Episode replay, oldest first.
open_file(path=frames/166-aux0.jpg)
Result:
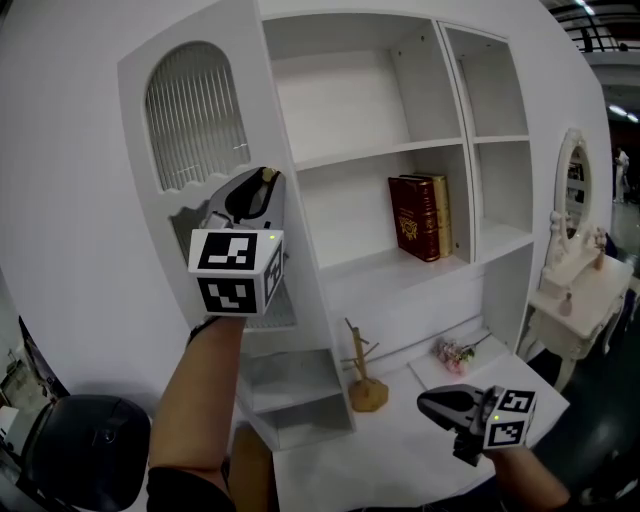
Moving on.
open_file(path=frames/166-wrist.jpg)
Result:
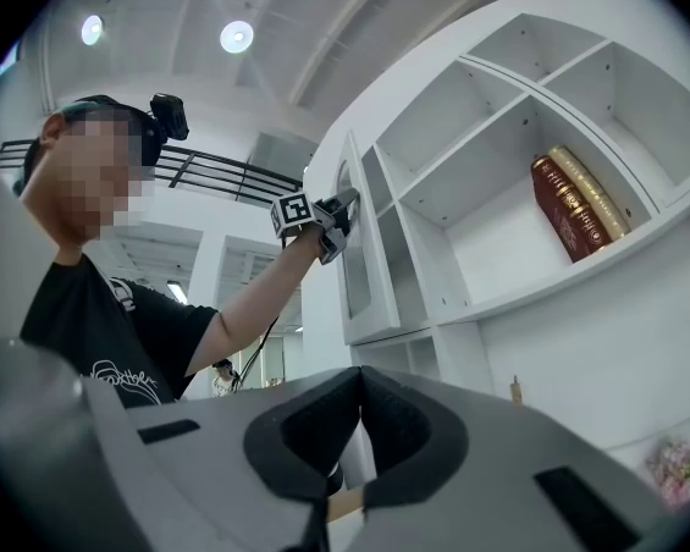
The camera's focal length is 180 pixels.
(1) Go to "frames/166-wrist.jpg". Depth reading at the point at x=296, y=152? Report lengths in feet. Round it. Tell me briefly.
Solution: 11 feet, roughly.
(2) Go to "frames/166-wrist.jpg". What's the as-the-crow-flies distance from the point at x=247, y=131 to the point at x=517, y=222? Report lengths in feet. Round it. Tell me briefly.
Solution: ~14 feet
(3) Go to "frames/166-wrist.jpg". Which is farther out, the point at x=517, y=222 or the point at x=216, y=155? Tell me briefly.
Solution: It's the point at x=216, y=155.
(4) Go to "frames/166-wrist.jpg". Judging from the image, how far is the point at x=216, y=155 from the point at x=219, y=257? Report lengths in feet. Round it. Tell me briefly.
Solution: Around 6 feet, point to point.
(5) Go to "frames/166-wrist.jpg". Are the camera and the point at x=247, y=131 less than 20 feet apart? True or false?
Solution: True.
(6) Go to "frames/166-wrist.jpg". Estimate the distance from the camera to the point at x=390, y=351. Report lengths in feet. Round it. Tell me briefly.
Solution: Looks like 2 feet.
